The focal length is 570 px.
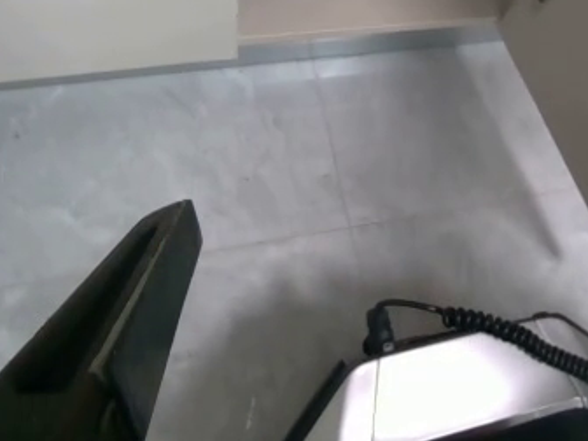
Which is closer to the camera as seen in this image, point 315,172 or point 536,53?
point 536,53

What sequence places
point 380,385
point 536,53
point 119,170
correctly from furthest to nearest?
point 119,170, point 536,53, point 380,385

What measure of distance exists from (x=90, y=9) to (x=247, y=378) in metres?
0.45

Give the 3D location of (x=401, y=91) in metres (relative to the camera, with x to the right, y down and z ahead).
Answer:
(0.162, -0.193, 0.847)

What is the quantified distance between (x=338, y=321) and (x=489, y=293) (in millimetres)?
225

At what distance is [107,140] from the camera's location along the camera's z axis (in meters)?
0.78

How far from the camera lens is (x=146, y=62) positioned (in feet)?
2.22

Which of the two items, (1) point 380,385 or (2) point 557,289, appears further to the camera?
(2) point 557,289

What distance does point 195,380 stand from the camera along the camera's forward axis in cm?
72.0

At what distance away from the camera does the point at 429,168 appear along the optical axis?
821 mm

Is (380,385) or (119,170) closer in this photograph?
(380,385)

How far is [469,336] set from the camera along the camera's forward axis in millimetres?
526

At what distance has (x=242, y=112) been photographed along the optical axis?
813mm

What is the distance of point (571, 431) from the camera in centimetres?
52.1

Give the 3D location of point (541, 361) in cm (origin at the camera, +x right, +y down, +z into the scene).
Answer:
(24.8, 14.2, 53.6)

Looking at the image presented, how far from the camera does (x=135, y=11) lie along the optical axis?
23.18 inches

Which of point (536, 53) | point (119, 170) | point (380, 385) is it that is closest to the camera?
point (380, 385)

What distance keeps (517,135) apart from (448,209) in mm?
173

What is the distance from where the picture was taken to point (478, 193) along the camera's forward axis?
820 millimetres

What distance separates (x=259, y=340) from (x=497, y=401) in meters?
0.33

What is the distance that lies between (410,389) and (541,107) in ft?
1.31

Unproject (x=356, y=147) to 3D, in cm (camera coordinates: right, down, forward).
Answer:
(9.0, -10.3, 81.7)

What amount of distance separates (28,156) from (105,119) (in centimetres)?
10.5
